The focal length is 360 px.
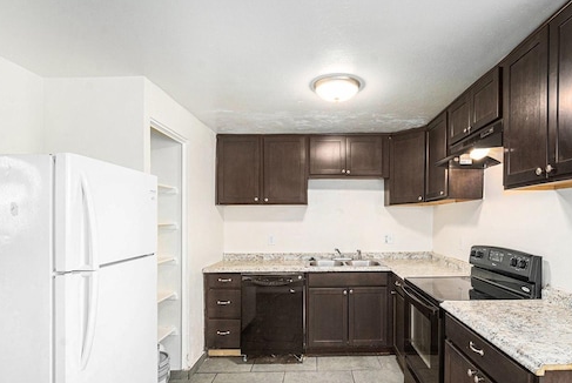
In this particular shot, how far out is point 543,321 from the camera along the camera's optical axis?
1546mm

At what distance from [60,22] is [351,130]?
8.97 ft

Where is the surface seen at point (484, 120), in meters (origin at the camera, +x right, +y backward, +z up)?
(1.26, -2.19, 0.45)

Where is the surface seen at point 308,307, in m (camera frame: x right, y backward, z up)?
(0.24, -3.59, -1.18)

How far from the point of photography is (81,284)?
1.68 metres

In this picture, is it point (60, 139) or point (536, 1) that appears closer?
point (536, 1)

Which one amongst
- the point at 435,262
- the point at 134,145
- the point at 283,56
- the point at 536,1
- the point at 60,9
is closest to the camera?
the point at 536,1

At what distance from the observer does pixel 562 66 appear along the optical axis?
4.84 feet

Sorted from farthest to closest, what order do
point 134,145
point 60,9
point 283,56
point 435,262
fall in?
point 435,262 → point 134,145 → point 283,56 → point 60,9

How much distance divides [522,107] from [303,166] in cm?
250

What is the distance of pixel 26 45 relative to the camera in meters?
2.22

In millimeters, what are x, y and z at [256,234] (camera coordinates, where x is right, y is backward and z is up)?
(-334, -4324, -519)

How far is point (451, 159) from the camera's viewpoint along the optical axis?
257 cm

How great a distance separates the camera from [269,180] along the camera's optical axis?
161 inches

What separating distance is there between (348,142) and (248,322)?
220 cm

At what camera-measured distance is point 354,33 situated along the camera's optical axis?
1.88 metres

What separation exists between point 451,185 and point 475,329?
1725 millimetres

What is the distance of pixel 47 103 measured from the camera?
108 inches

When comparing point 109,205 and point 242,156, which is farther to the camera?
point 242,156

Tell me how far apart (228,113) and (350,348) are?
2.60 m

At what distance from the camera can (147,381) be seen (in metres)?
2.17

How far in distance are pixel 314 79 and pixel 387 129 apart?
5.50 ft

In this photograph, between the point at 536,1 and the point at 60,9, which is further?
the point at 60,9
